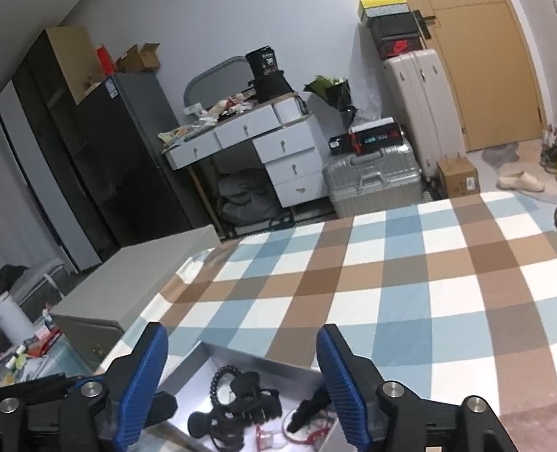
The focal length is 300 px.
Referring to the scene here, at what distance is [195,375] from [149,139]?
194.8cm

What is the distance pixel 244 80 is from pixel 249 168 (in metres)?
0.65

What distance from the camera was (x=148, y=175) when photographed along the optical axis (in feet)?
6.48

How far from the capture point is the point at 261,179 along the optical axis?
2.09m

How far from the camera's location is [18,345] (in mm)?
808

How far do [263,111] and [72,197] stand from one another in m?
2.03

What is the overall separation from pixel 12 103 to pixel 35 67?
0.59 metres

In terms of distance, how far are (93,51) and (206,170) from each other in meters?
1.63

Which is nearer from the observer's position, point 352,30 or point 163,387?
point 163,387

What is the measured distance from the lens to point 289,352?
12.94 inches

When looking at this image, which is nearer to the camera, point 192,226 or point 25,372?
point 25,372

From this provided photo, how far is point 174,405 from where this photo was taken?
0.15m

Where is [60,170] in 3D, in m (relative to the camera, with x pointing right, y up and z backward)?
(-2.014, 0.568, -2.270)

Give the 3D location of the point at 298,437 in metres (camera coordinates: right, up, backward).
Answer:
(0.023, -0.181, -0.215)

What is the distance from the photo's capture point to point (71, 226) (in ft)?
8.34

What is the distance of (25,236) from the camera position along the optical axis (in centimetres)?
247.6

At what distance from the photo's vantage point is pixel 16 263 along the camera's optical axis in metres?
2.37

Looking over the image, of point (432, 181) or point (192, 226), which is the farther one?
point (192, 226)

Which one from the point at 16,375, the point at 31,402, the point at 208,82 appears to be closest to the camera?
the point at 31,402

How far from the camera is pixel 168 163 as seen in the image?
199.2cm

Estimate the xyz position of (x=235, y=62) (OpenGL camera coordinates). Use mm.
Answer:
(-267, 1154, -1883)

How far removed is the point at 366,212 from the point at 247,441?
1.34 meters

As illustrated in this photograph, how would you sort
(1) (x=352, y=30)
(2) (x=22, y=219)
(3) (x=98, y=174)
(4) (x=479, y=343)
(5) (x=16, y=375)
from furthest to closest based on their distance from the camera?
(2) (x=22, y=219) > (3) (x=98, y=174) > (1) (x=352, y=30) > (5) (x=16, y=375) > (4) (x=479, y=343)
